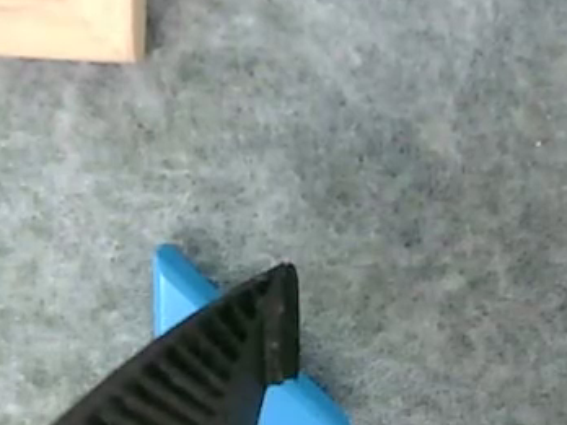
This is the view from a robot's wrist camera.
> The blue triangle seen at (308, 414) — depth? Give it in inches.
5.6in.
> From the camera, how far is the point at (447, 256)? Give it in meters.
0.141m.
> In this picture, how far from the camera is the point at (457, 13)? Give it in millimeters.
130mm.
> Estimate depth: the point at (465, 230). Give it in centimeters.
14.0cm.
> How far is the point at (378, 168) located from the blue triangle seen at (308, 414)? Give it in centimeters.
4.8cm.
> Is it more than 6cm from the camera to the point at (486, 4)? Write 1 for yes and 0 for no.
1
